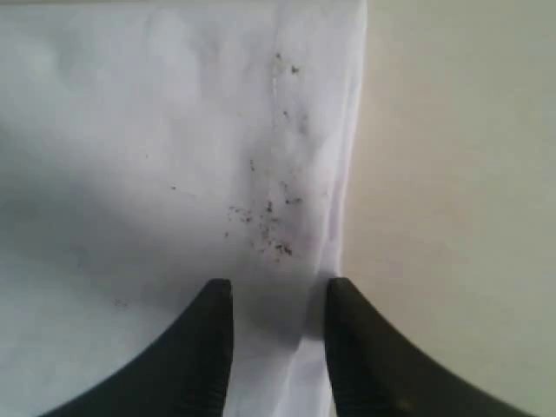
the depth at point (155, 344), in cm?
8.3 centimetres

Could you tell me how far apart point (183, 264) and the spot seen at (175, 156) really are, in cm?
3.5 centimetres

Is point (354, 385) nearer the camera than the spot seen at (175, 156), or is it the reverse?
point (354, 385)

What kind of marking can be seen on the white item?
Small dark specks and smudges

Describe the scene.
A white, cloth-like item with some small dark spots lies on a plain beige surface, its edge running down the middle of the view. Two dark gripper fingers reach in from the bottom, close to that edge. The picture is a bit blurry and dimly lit.

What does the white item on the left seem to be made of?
Thin fabric, like cloth

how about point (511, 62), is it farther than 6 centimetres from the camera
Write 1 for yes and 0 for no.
1

